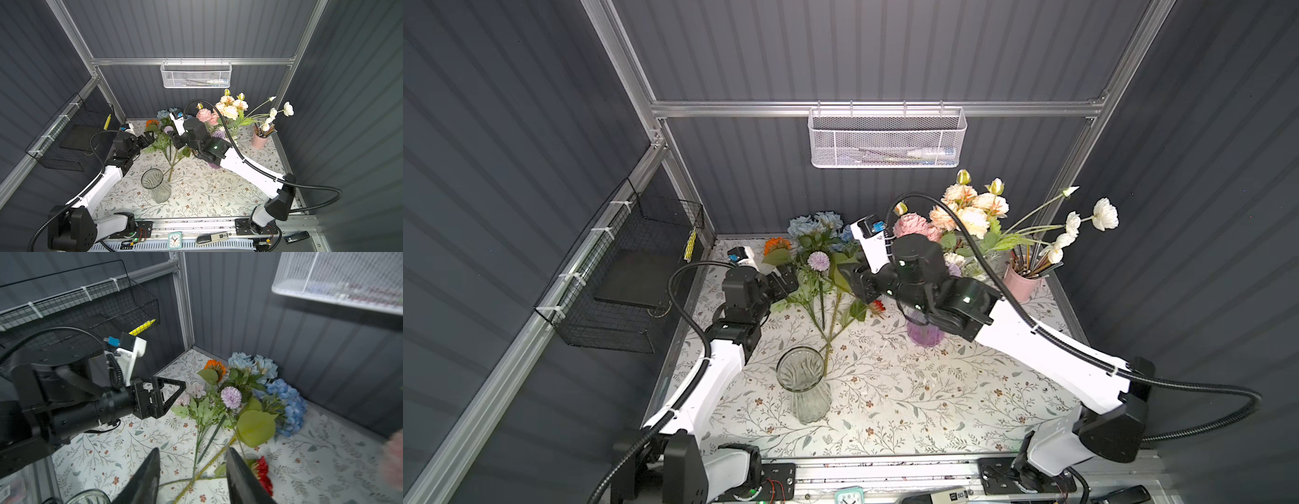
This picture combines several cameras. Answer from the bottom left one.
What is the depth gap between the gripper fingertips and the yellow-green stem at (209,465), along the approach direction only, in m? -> Close to 0.191 meters.
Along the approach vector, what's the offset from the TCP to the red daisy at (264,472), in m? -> 0.138 meters more.
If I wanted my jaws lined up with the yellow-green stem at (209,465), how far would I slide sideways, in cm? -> Something like 4.8 centimeters right.
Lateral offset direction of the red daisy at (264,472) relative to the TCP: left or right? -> Right.
